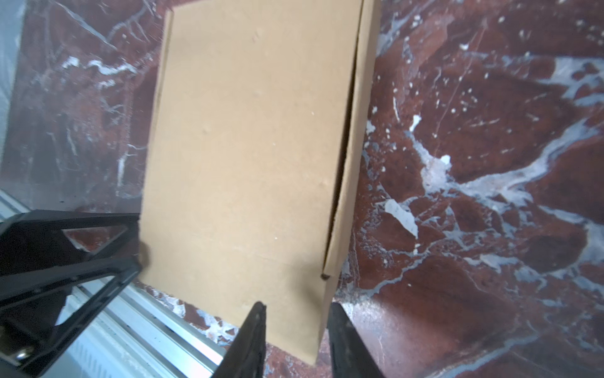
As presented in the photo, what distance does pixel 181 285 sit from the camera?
151 millimetres

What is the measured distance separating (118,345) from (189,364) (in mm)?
107

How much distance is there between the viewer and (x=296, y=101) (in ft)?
0.392

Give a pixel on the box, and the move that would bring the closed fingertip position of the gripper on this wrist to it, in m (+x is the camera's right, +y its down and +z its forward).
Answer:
(249, 131), offset (-0.029, -0.084, 0.036)

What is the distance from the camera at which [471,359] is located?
0.125 metres

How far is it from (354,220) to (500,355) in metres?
0.105

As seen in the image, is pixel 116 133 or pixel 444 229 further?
pixel 116 133

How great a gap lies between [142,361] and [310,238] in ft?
0.855

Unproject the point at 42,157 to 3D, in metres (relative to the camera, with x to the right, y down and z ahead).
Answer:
(-0.417, -0.051, 0.351)

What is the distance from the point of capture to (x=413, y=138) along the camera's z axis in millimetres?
142

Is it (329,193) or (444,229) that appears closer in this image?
(329,193)

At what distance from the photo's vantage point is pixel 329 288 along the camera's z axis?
11.6 centimetres

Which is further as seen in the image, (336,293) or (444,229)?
(336,293)

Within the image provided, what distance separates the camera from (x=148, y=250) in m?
0.164

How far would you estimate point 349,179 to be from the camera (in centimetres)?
11.3

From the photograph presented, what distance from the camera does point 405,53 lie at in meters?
0.145

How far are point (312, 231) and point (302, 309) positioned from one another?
0.131 ft

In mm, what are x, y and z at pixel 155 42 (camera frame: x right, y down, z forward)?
(-163, -161, 249)
